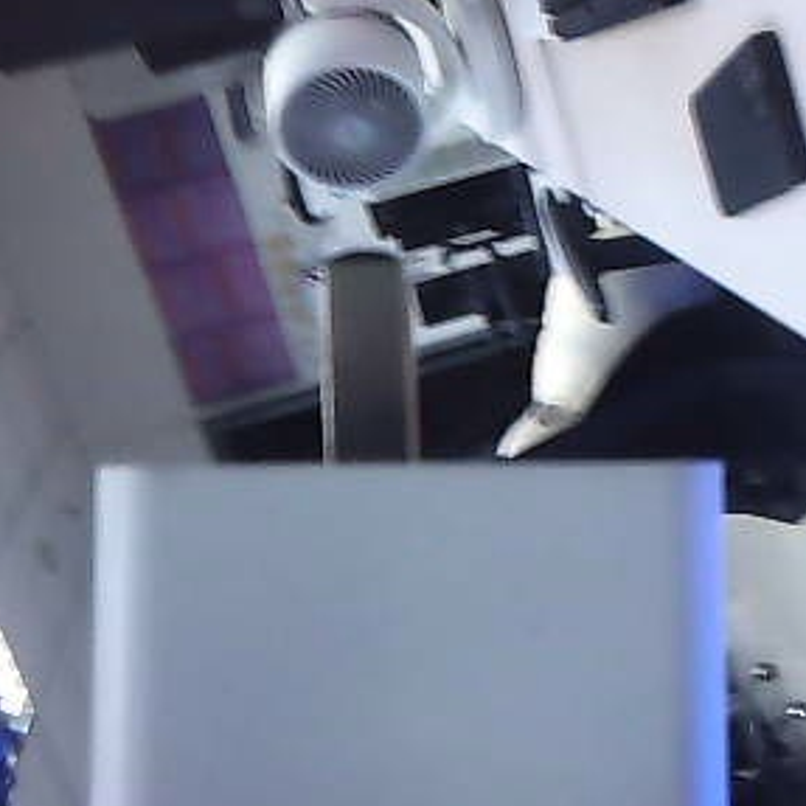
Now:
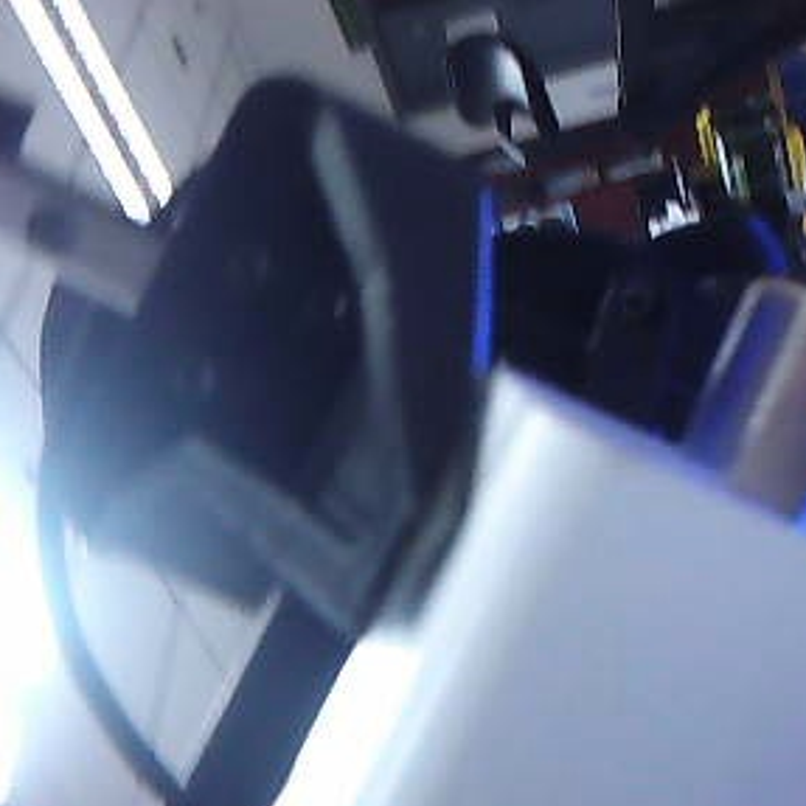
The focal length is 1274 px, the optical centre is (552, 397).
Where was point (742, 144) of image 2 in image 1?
hidden
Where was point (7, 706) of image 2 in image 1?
out of view
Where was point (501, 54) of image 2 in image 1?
hidden
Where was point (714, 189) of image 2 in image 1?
hidden
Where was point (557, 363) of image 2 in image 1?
out of view
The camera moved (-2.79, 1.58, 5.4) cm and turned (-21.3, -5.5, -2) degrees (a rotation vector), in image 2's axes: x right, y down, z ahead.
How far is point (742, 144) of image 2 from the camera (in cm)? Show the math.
In image 1: hidden, so can't triangulate
Depth by eye ~ 524.1 cm
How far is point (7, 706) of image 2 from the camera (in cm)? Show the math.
In image 1: out of view, so can't triangulate
Depth by eye ~ 315.8 cm
